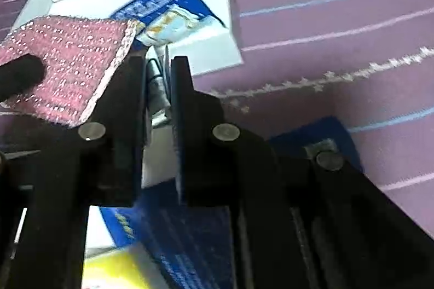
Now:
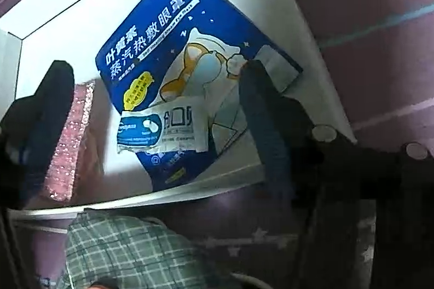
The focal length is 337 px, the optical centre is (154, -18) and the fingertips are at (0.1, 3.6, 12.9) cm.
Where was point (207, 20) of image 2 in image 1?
[184, 2]
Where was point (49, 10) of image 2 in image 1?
out of view
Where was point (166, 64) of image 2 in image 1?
[154, 19]
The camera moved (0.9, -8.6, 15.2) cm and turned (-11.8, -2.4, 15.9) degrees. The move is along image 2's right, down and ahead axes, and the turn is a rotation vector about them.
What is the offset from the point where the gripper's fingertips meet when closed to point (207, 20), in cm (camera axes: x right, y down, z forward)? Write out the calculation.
In image 1: (184, 2)
Lens distortion: small
With the camera's turn undone = (184, 2) rotated by (11.8, 2.4, -15.9) degrees = (193, -78)
Parallax in y = -78 - 20 = -98 px
Pixels from centre = -78 - (-18) = -60 px
Depth = (focal length · move down - pixels from centre · move ahead) / parallax = (337 · (-8.6) - (-60) · 15.2) / (-98) = (-2898.2 - (-912)) / (-98) = -1986.2 / (-98) = 20.3 cm
Right of the camera = (x - centre x) · depth / focal length = (207 - 154) · 20.3 / 337 = 3.2 cm
Down from the camera = (y - centre y) · depth / focal length = (20 - (-18)) · 20.3 / 337 = 2.3 cm
From the fingertips = (right, down, depth) - fingertips = (3.2, 2.3, 20.3) - (0.1, 3.6, 12.9) = (3.1, -1.3, 7.4) cm
Between the fingers? no
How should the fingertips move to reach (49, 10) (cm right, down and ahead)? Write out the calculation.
In image 1: out of view, so can't triangulate
Depth by eye ≈ 31.2 cm
Right of the camera ≈ -10.1 cm
Down from the camera ≈ 2.7 cm
From the fingertips = (right, down, depth) - fingertips = (-10.1, 2.7, 31.2) - (0.1, 3.6, 12.9) = (-10.2, -0.9, 18.3) cm
Between the fingers? no
